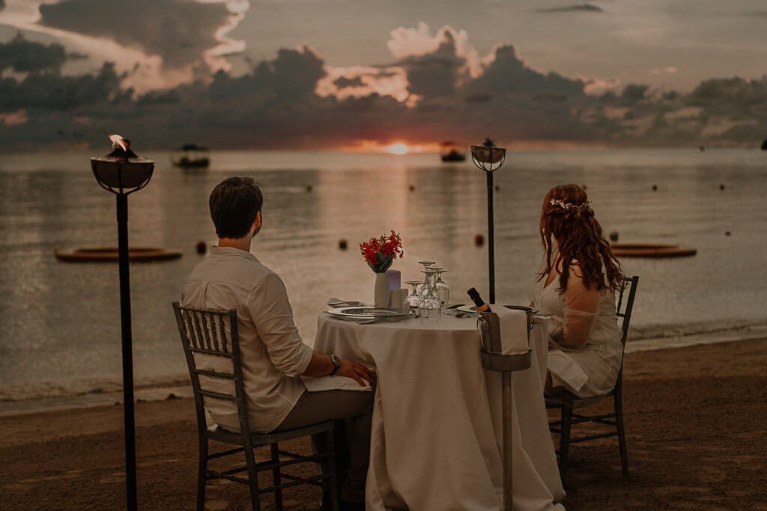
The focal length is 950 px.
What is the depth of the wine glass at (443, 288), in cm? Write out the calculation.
Edges: (439, 267), (445, 306)
Actual size: about 17.8 cm
Size in the image = sqrt((445 - 439)^2 + (306 - 267)^2) = 39 px
Depth = focal length * actual size / size in the image = 950 * 17.8 / 39 = 433.6 cm
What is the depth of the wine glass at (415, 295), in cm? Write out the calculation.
Edges: (414, 280), (414, 308)
Actual size: about 12.3 cm
Size in the image = 308 - 280 = 28 px
Depth = focal length * actual size / size in the image = 950 * 12.3 / 28 = 417.3 cm
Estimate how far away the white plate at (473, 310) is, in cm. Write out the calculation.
Edges: (455, 309), (535, 310)
Actual size: about 36.8 cm
Size in the image = sqrt((535 - 455)^2 + (310 - 309)^2) = 80 px
Depth = focal length * actual size / size in the image = 950 * 36.8 / 80 = 437.0 cm
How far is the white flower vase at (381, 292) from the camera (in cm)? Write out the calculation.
Edges: (382, 272), (381, 307)
Actual size: about 16.1 cm
Size in the image = sqrt((382 - 381)^2 + (307 - 272)^2) = 35 px
Depth = focal length * actual size / size in the image = 950 * 16.1 / 35 = 437.0 cm
